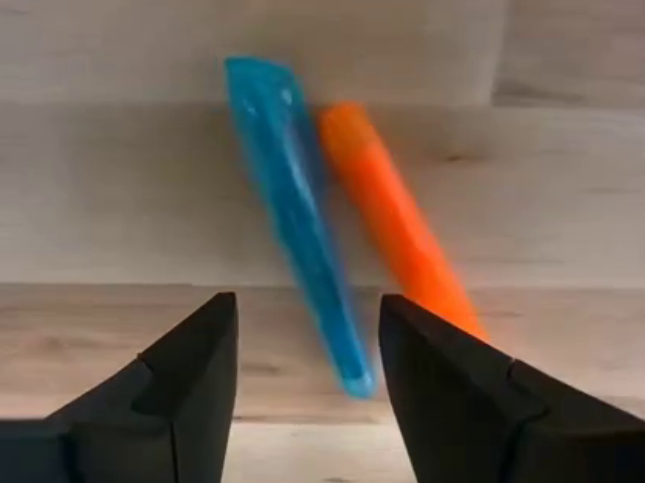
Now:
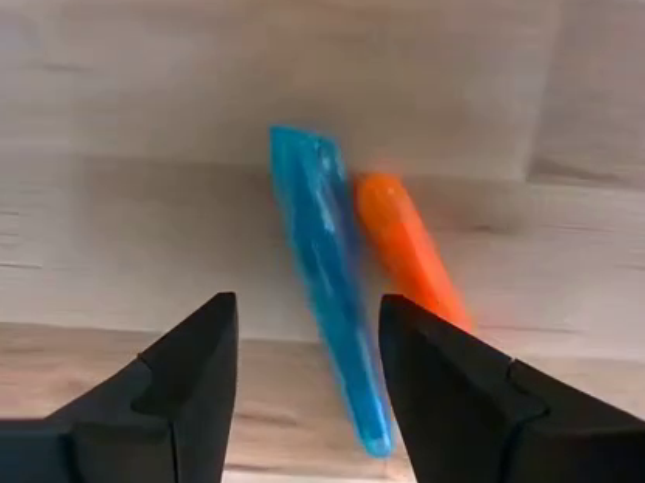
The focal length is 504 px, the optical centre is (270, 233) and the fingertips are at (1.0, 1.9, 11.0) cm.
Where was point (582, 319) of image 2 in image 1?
[559, 248]
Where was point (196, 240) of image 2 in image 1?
[161, 184]
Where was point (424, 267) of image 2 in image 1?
[395, 206]
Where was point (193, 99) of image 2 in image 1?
[145, 35]
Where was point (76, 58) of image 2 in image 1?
out of view
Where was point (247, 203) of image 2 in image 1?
[209, 141]
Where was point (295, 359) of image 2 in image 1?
[271, 304]
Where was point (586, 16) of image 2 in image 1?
out of view
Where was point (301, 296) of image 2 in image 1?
[272, 237]
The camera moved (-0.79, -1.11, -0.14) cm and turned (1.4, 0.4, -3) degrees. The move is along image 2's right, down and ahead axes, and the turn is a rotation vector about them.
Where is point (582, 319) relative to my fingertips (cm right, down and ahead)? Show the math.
In image 1: (559, 248)
Lens distortion: small
Corrected for the turn = (559, 248) rotated by (-1.4, -0.4, 3) degrees = (553, 275)
Shift in y = 275 − 319 = -44 px
Pixels from centre = 275 − 233 = 42 px
Depth = (focal length × move down − pixels from centre × move ahead) / shift = (504 × (-1.11) − 42 × (-0.14)) / (-44) = (-559.44 − (-5.88)) / (-44) = -553.56 / (-44) = 12.6 cm
Right of the camera = (x − centre x) × depth / focal length = (582 − 270) × 12.6 / 504 = 7.8 cm
Down from the camera = (y − centre y) × depth / focal length = (319 − 233) × 12.6 / 504 = 2.1 cm
From the fingertips = (right, down, depth) − fingertips = (7.8, 2.1, 12.6) − (1.0, 1.9, 11.0) = (6.8, 0.2, 1.6) cm
Between the fingers? no
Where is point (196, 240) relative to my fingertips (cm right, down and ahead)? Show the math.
In image 1: (161, 184)
Lens distortion: small
Corrected for the turn = (161, 184) rotated by (-1.4, -0.4, 3) degrees = (160, 191)
Shift in y = 191 − 240 = -49 px
Pixels from centre = 191 − 233 = -42 px
Depth = (focal length × move down − pixels from centre × move ahead) / shift = (504 × (-1.11) − (-42) × (-0.14)) / (-49) = (-559.44 − 5.88) / (-49) = -565.32 / (-49) = 11.5 cm
Right of the camera = (x − centre x) × depth / focal length = (196 − 270) × 11.5 / 504 = -1.7 cm
Down from the camera = (y − centre y) × depth / focal length = (240 − 233) × 11.5 / 504 = 0.2 cm
From the fingertips = (right, down, depth) − fingertips = (-1.7, 0.2, 11.5) − (1.0, 1.9, 11.0) = (-2.7, -1.7, 0.5) cm
Between the fingers? maybe
